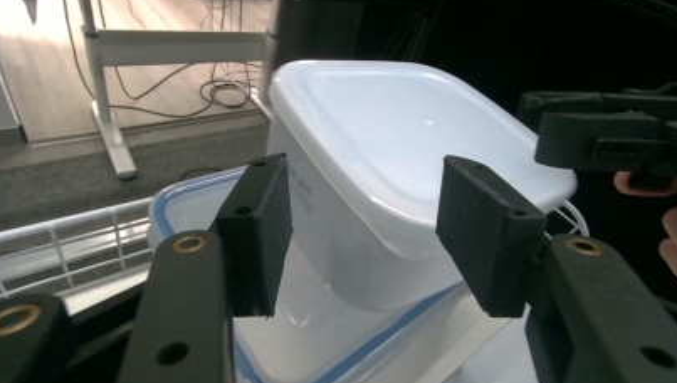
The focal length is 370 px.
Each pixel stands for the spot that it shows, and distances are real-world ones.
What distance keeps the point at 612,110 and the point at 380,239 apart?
0.518 feet

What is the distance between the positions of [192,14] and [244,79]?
0.70m

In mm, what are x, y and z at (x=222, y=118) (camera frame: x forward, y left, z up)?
(1772, 561, 354)

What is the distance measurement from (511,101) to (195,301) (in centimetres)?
131.8

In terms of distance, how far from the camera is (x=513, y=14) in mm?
1146

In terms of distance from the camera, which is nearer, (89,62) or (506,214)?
(506,214)

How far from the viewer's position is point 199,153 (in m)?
1.55

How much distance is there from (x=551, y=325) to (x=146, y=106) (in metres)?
1.88

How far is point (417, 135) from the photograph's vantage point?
178mm

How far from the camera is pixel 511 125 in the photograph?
20.7cm

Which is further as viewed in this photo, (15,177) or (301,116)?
(15,177)

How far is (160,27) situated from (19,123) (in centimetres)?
104.8

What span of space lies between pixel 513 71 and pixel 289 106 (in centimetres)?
121.8

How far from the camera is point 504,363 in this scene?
46.8cm

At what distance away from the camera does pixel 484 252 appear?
8.5 centimetres

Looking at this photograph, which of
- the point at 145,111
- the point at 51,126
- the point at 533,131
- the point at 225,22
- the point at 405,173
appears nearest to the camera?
the point at 405,173

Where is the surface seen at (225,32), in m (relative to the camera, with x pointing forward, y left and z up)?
(1.628, 0.502, 0.709)

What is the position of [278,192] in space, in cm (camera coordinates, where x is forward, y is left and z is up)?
(9.8, 1.6, 0.0)

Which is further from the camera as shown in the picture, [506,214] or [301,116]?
[301,116]

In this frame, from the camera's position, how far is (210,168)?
1502mm

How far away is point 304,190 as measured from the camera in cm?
17.0

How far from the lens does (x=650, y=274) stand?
0.90 metres

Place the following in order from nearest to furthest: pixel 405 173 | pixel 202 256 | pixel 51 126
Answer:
pixel 202 256
pixel 405 173
pixel 51 126
